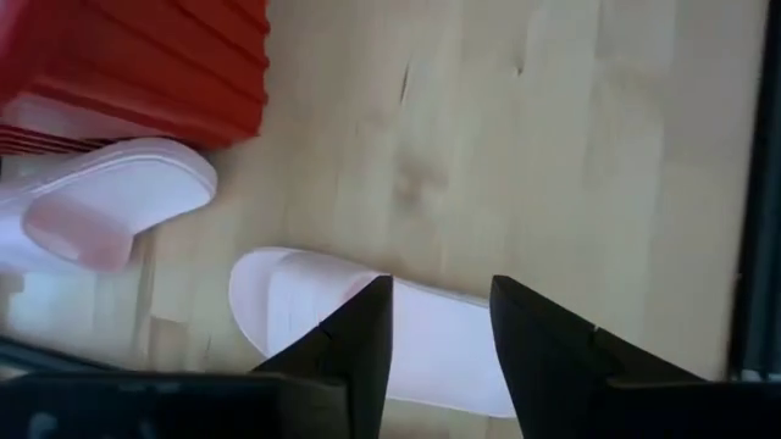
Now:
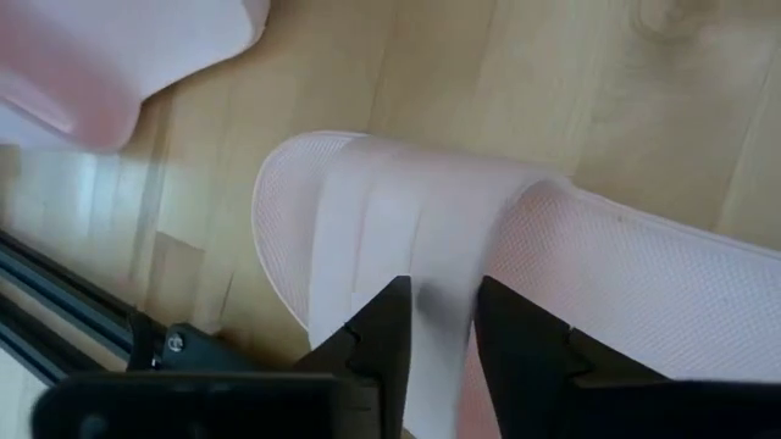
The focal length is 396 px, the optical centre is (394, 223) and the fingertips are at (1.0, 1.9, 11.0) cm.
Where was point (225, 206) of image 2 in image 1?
[200, 295]
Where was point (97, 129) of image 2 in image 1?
[101, 258]
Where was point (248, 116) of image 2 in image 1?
[210, 239]
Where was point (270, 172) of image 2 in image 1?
[238, 272]
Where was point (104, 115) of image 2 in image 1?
[110, 249]
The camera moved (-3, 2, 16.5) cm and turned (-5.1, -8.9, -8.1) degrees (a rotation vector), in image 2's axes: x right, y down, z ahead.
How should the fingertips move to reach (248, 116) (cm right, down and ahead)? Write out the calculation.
Same point in image 1: (210, 239)
Lens distortion: small
Corrected for the turn = (210, 239) rotated by (5.1, 8.9, 8.1) degrees = (282, 183)
Shift in y = 183 - 116 = 67 px
Pixels from centre = 183 - 223 = -40 px
Depth = (focal length * move down - pixels from centre * move ahead) / shift = (396 * 2 - (-40) * 16.5) / 67 = (792 - (-660)) / 67 = 1452 / 67 = 21.7 cm
Right of the camera = (x - centre x) * depth / focal length = (248 - 394) * 21.7 / 396 = -8.0 cm
Down from the camera = (y - centre y) * depth / focal length = (116 - 223) * 21.7 / 396 = -5.9 cm
Offset = (right, down, depth) - fingertips = (-8.0, -5.9, 21.7) - (1.0, 1.9, 11.0) = (-9.0, -7.8, 10.7) cm
Between the fingers? no
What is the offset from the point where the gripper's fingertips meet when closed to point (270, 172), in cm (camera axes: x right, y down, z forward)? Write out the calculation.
Same point in image 1: (238, 272)
Lens distortion: small
Corrected for the turn = (238, 272) rotated by (5.1, 8.9, 8.1) degrees = (303, 218)
Shift in y = 218 - 172 = 46 px
Pixels from centre = 218 - 223 = -5 px
Depth = (focal length * move down - pixels from centre * move ahead) / shift = (396 * 2 - (-5) * 16.5) / 46 = (792 - (-82.5)) / 46 = 874.5 / 46 = 19.0 cm
Right of the camera = (x - centre x) * depth / focal length = (270 - 394) * 19.0 / 396 = -5.9 cm
Down from the camera = (y - centre y) * depth / focal length = (172 - 223) * 19.0 / 396 = -2.4 cm
Offset = (right, down, depth) - fingertips = (-5.9, -2.4, 19.0) - (1.0, 1.9, 11.0) = (-6.9, -4.3, 8.0) cm
Between the fingers? no
